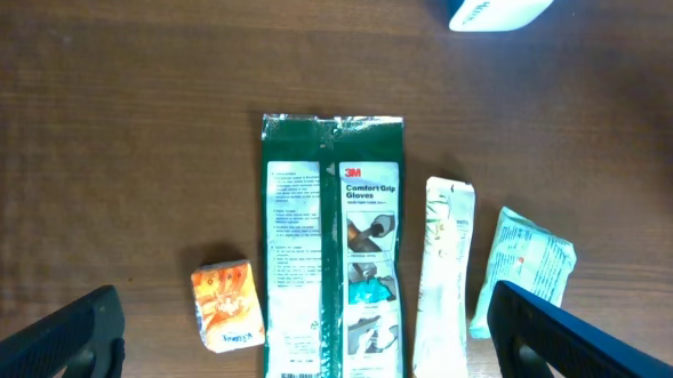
Ignoring sideways offset, the dark green packet at pixel [331, 159] is ahead of the fingertips along the gripper's pointing direction by 263mm.
In this image, the small orange packet at pixel [224, 290] sits on the gripper's left.
Along the gripper's pointing direction, the small orange packet at pixel [224, 290] lies ahead of the fingertips by 177mm.
For the fingers to line up with the dark green packet at pixel [331, 159], the hand should shift 23mm to the right.
